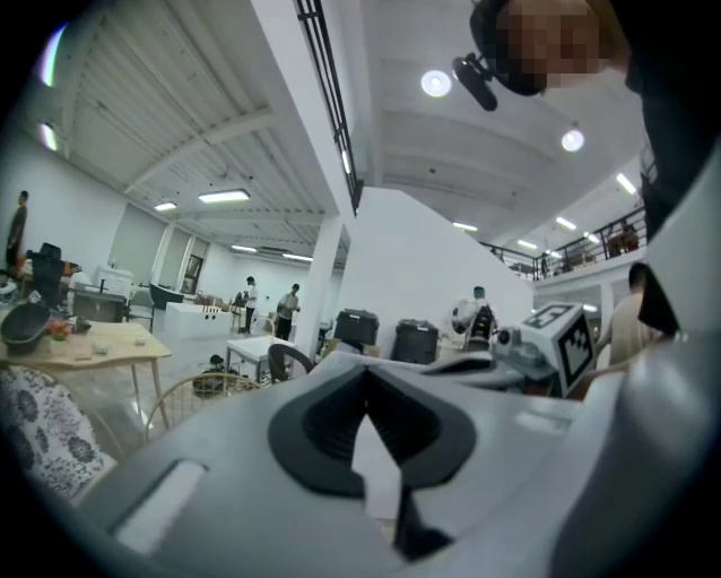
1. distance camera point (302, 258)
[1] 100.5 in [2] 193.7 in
2
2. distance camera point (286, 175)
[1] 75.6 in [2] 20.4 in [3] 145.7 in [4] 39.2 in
1
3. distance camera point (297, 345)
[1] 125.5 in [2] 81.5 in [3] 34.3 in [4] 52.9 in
2
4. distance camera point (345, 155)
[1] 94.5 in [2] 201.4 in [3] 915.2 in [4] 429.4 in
1
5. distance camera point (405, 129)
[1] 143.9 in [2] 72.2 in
1
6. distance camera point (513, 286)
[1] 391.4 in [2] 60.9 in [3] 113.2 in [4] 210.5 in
3
